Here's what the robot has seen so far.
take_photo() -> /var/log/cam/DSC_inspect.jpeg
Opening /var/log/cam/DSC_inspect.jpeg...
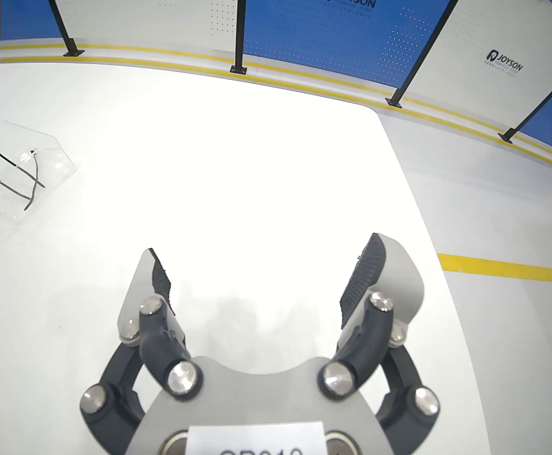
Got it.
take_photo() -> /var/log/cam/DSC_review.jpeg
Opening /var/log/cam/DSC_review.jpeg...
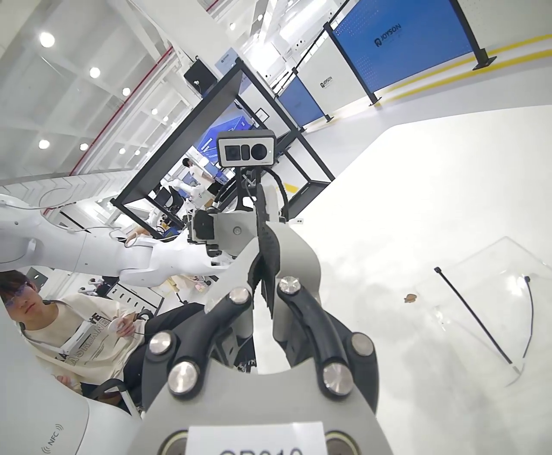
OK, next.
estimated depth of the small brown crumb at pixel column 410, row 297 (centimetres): 23.6
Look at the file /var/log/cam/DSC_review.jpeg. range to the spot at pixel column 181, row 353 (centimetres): 6.2
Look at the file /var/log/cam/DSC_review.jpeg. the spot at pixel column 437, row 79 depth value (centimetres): 143.0
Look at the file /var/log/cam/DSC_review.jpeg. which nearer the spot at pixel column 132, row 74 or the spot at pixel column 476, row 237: spot at pixel column 476, row 237
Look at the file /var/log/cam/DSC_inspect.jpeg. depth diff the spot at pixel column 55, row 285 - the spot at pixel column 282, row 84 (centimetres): -156.9
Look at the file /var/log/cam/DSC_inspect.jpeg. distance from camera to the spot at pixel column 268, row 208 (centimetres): 25.2
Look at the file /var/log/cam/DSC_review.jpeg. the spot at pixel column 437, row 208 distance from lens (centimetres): 28.4
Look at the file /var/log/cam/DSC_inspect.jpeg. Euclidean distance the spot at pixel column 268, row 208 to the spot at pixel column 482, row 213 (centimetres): 174.1
